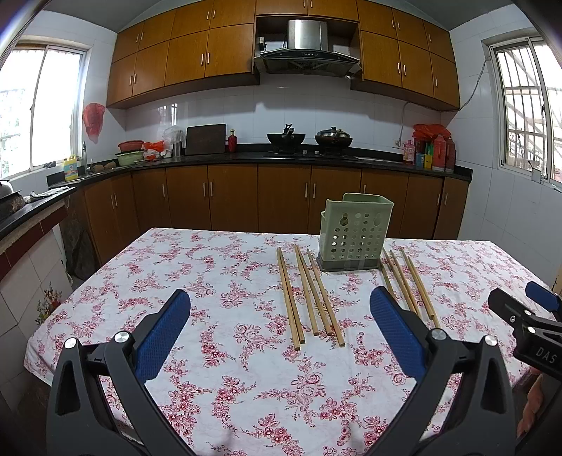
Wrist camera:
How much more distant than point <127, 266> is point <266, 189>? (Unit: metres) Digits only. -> 1.19
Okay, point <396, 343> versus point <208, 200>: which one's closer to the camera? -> point <396, 343>
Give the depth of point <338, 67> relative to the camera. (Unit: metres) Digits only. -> 1.46
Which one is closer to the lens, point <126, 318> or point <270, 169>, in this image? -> point <126, 318>
